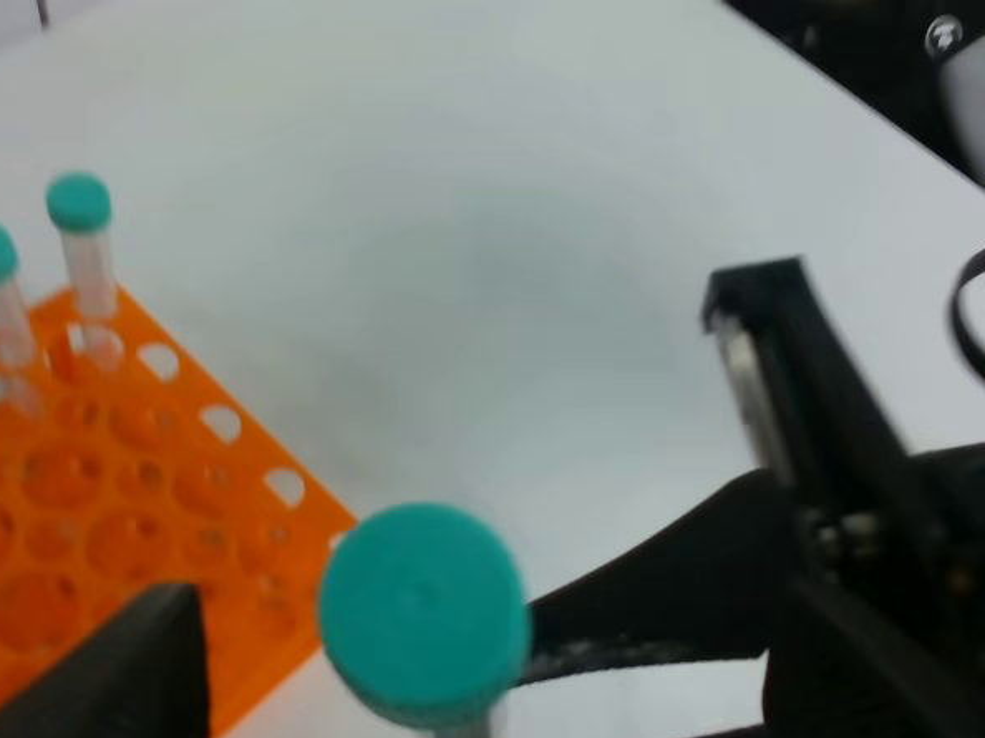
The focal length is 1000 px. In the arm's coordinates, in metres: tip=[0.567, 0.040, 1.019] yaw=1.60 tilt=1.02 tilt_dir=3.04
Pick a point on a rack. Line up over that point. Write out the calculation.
Rack: at (22, 564)
Spot straight below the gripper: (491, 649)
Error right in the image ≈ -0.105 m
Error up in the image ≈ 0.099 m
Image right, in the arm's axes = (cos(yaw), sin(yaw)) = (cos(1.60), sin(1.60)) = (-0.029, 1.000)
Image up, in the arm's axes = (-sin(yaw), cos(yaw)) = (-1.000, -0.029)
Move = error right × image right + error up × image up = -0.105 × (-0.029, 1.000) + 0.099 × (-1.000, -0.029) = (-0.096, -0.108) m
Target = tip + move = (0.567, 0.040) + (-0.096, -0.108) = (0.471, -0.068) m
Distance to move = √((-0.096)² + (-0.108)²) = 0.144 m
Lined up to begin with (within 0.02 m)? 0.144 ≥ 0.02, so no
